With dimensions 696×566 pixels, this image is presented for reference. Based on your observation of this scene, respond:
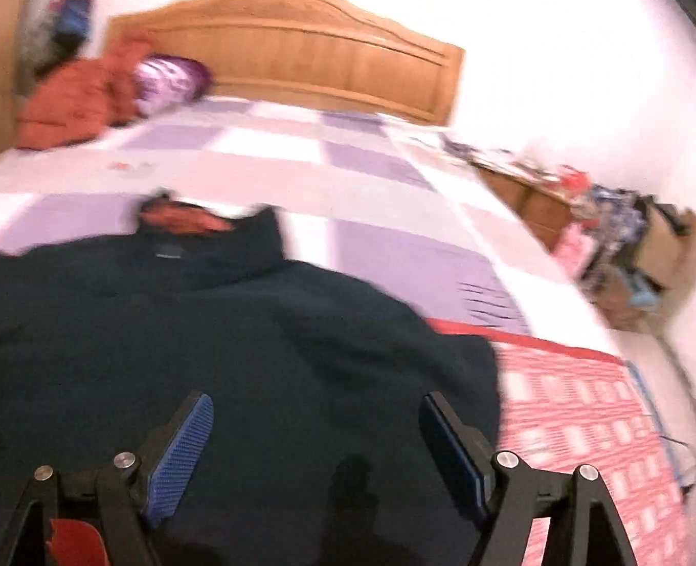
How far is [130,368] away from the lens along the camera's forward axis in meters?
0.202

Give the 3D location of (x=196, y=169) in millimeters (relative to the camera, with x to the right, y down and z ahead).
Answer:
(-319, -253, 592)

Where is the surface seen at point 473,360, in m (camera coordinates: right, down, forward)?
(0.123, 0.072, 0.281)

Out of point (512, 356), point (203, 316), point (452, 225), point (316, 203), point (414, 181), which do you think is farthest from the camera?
point (414, 181)

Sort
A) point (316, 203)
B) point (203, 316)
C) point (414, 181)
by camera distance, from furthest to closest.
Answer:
point (414, 181)
point (316, 203)
point (203, 316)

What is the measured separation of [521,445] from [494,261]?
0.391 meters

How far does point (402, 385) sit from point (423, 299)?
0.574ft

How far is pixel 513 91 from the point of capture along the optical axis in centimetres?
141.3

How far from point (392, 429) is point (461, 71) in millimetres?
1822

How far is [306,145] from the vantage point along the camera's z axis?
87.4 centimetres

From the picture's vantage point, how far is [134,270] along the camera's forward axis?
274mm

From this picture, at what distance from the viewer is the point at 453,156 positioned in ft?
4.398

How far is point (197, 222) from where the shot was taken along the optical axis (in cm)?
36.4

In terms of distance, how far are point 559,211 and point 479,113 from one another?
0.772 m

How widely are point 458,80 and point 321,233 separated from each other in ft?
5.075

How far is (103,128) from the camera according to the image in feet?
2.388

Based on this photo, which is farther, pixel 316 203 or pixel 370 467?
pixel 316 203

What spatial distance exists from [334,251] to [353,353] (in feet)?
0.675

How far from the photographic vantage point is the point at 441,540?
5.84 inches

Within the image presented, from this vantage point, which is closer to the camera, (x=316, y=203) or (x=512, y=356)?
(x=512, y=356)

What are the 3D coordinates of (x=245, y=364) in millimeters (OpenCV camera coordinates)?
(-82, 65, 235)

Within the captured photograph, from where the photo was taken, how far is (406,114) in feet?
4.936

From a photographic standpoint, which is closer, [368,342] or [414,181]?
[368,342]
